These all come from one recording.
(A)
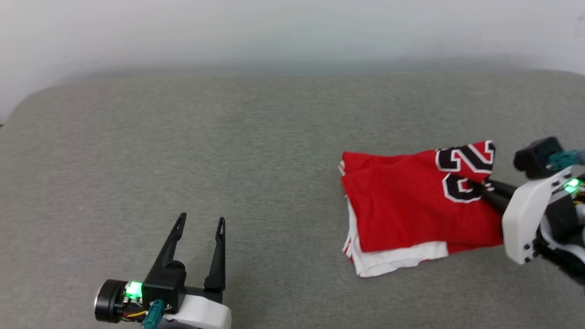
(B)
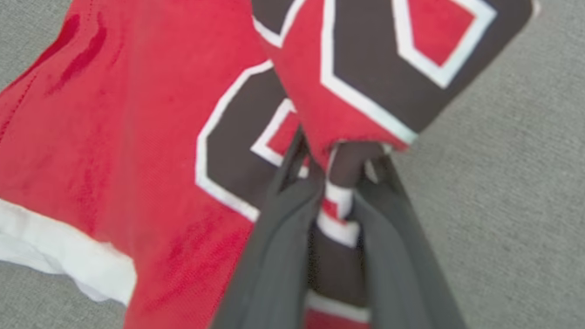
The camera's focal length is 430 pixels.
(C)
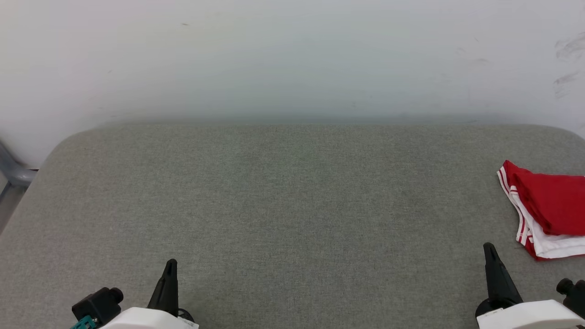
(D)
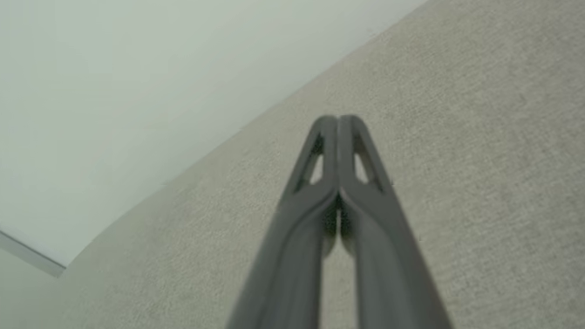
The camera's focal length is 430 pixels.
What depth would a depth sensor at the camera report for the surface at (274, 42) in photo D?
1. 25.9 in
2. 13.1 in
1
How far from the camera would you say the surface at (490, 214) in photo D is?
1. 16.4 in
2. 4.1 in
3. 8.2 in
3
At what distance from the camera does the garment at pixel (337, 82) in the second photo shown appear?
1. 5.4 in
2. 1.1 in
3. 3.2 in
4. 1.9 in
3
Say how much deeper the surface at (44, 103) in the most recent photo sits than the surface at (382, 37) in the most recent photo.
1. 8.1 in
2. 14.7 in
2
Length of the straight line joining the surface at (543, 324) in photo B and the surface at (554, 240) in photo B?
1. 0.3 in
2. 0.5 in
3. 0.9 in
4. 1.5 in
4
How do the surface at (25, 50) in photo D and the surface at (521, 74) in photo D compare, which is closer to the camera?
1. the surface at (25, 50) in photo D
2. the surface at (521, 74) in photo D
2
